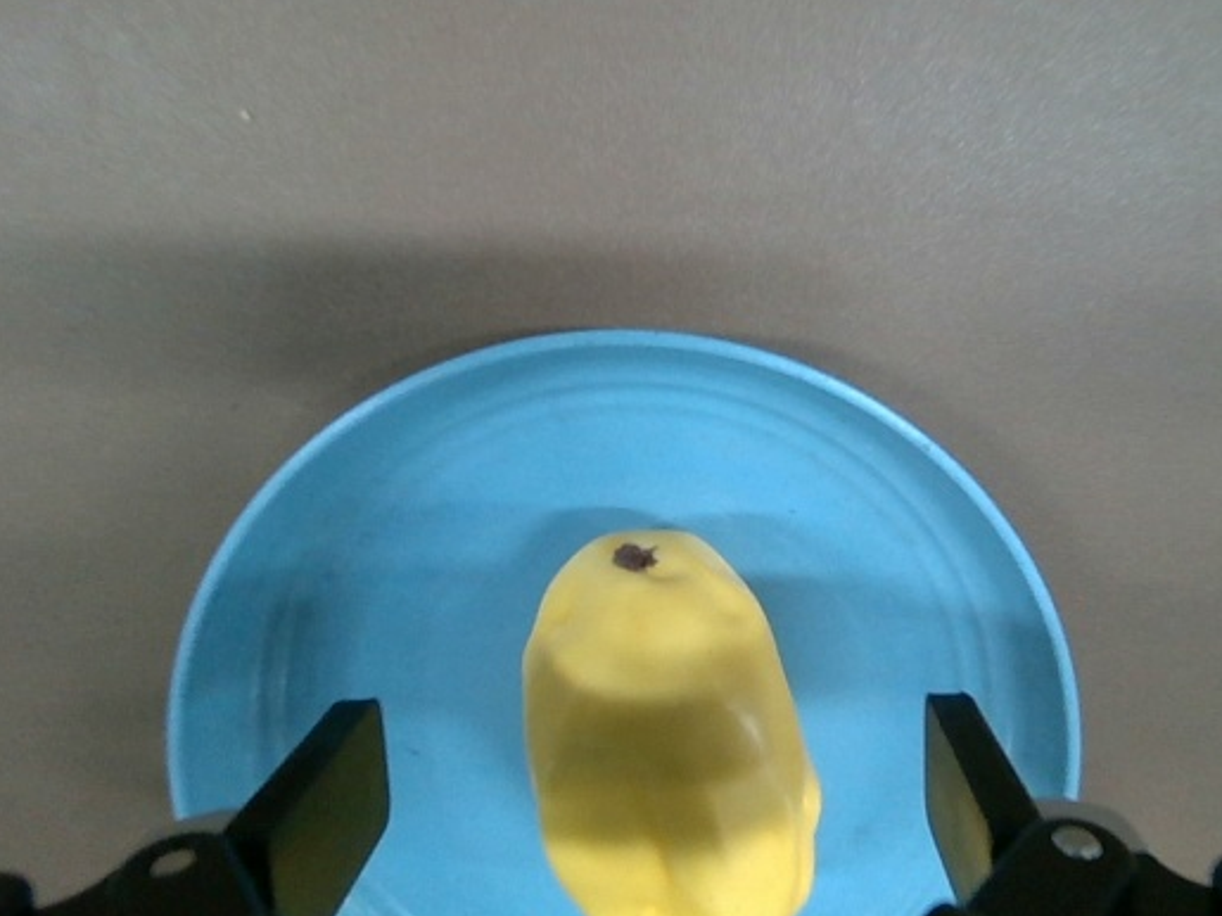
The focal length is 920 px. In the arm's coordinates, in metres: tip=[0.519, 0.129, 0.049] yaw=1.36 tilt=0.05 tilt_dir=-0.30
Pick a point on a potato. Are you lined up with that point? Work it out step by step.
Potato: pixel (667, 727)
Where the gripper would land: (657, 722)
Gap right in the image ≈ 0.003 m
Gap up in the image ≈ 0.007 m
Image right, in the arm's axes = (cos(yaw), sin(yaw)) = (cos(1.36), sin(1.36)) = (0.209, 0.978)
Image up, in the arm's axes = (-sin(yaw), cos(yaw)) = (-0.978, 0.209)
Move = gap right × image right + gap up × image up = 0.003 × (0.209, 0.978) + 0.007 × (-0.978, 0.209) = (-0.006, 0.004) m
New position = tip + move = (0.519, 0.129) + (-0.006, 0.004) = (0.513, 0.133) m
Distance to move = √((-0.006)² + 0.004²) = 0.007 m
Lined up (within 0.02 m)? 0.007 < 0.02, so yes
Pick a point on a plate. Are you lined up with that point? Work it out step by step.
Plate: pixel (383, 554)
Where the gripper would land: (657, 722)
Gap right in the image ≈ -0.062 m
Gap up in the image ≈ 0.018 m
Image right, in the arm's axes = (cos(yaw), sin(yaw)) = (cos(1.36), sin(1.36)) = (0.209, 0.978)
Image up, in the arm's axes = (-sin(yaw), cos(yaw)) = (-0.978, 0.209)
Move = gap right × image right + gap up × image up = -0.062 × (0.209, 0.978) + 0.018 × (-0.978, 0.209) = (-0.031, -0.057) m
New position = tip + move = (0.519, 0.129) + (-0.031, -0.057) = (0.488, 0.072) m
Distance to move = √((-0.031)² + (-0.057)²) = 0.065 m
Lined up (within 0.02 m)? 0.065 ≥ 0.02, so no
